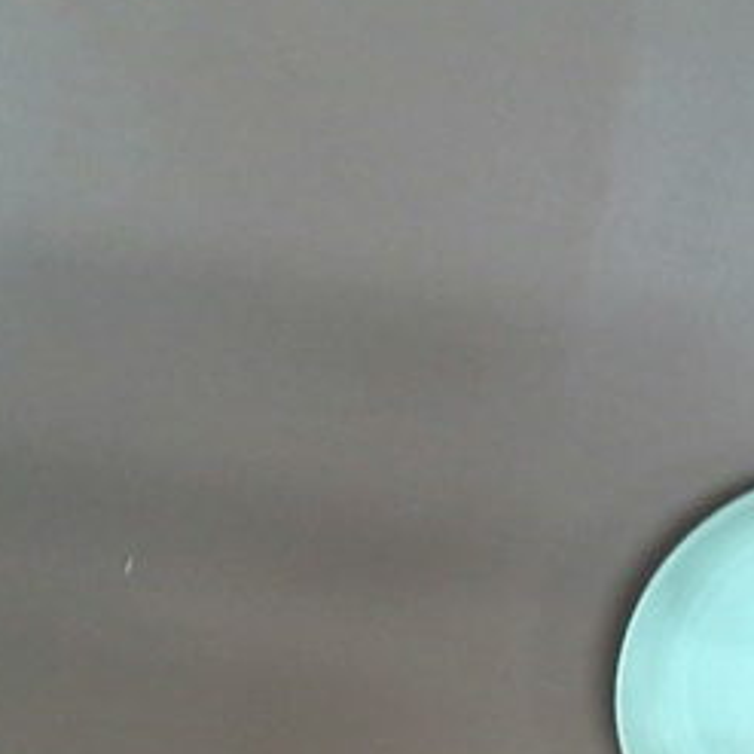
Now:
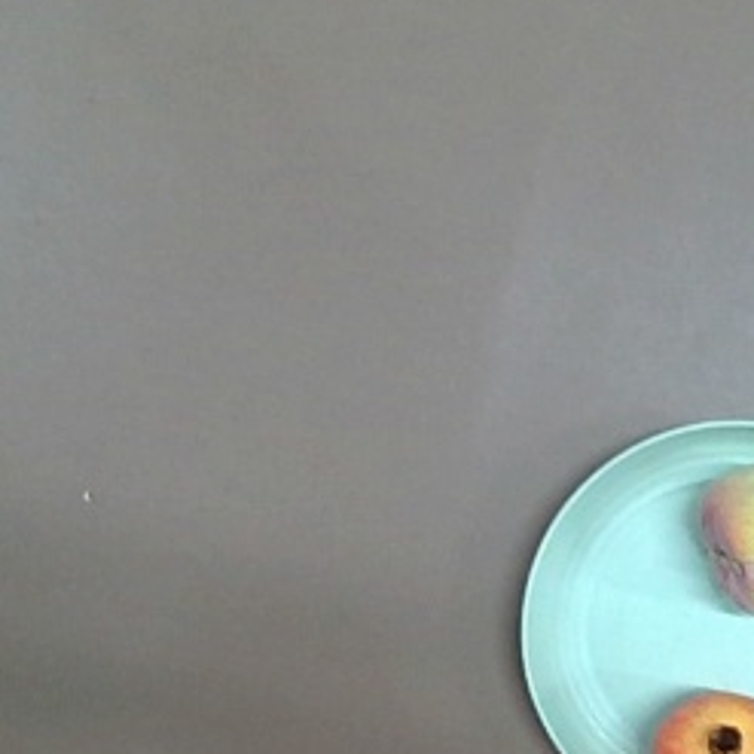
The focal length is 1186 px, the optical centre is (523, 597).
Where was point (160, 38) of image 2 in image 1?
[152, 32]
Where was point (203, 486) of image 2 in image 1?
[251, 549]
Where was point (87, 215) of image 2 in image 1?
[92, 250]
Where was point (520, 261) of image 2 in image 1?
[594, 277]
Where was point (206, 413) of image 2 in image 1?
[247, 469]
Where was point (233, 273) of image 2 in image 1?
[263, 309]
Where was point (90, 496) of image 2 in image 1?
[130, 563]
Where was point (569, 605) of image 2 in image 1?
[666, 670]
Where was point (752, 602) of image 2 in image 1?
out of view
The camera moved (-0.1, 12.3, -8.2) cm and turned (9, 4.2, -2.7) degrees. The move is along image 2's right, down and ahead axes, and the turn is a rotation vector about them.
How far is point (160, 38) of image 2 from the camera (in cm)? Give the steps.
Same point in image 1: (152, 32)
Lens distortion: small
Corrected for the turn = (152, 32) rotated by (-9, -4.2, 2.7) degrees = (102, 218)
Disparity in y = 218 − 38 = 180 px
Pixels from centre = 218 − 597 = -379 px
Depth = (focal length × move down − pixels from centre × move ahead) / disparity = (1186 × 12.3 − (-379) × (-8.2)) / 180 = (14587.8 − 3107.8) / 180 = 11480 / 180 = 63.8 cm
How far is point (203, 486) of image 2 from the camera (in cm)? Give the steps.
Same point in image 1: (251, 549)
Lens distortion: small
Corrected for the turn = (251, 549) rotated by (-9, -4.2, 2.7) degrees = (154, 722)
Disparity in y = 722 − 486 = 236 px
Pixels from centre = 722 − 597 = 125 px
Depth = (focal length × move down − pixels from centre × move ahead) / disparity = (1186 × 12.3 − 125 × (-8.2)) / 236 = (14587.8 − (-1025)) / 236 = 15612.8 / 236 = 66.2 cm
